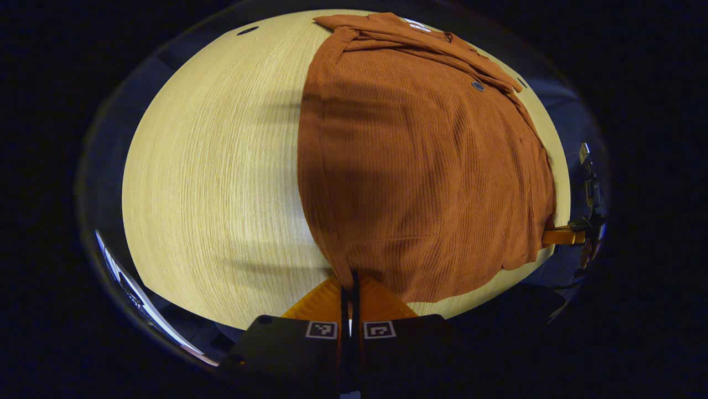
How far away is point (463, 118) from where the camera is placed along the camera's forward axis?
0.488 ft

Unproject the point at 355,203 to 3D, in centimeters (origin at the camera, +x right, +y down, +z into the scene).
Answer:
(0.4, 0.0, 14.5)

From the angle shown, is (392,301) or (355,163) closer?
(392,301)

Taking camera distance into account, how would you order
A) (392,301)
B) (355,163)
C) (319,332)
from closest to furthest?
(319,332) → (392,301) → (355,163)

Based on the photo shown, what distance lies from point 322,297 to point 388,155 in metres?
0.135

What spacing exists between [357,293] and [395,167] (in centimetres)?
11.8

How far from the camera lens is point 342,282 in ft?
0.412

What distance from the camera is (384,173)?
0.472 ft

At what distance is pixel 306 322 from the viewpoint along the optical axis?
6.6 cm

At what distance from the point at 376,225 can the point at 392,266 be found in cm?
5.0

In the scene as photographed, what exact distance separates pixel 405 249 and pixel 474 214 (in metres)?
0.100

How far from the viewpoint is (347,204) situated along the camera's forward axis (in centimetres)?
14.4

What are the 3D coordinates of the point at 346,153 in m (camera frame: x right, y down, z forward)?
(-0.004, -0.046, 0.139)

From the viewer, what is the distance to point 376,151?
0.141 meters

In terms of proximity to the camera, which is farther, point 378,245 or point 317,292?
point 378,245

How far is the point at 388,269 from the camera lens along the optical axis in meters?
0.154

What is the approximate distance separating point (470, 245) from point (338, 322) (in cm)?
17.8

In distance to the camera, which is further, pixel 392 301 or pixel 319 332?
pixel 392 301

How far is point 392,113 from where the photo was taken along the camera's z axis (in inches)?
5.59

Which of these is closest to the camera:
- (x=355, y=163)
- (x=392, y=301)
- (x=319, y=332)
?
(x=319, y=332)

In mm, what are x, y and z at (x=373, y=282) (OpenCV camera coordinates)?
(17, 72, 128)

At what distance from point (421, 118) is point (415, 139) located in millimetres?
30

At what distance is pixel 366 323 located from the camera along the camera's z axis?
0.218 ft
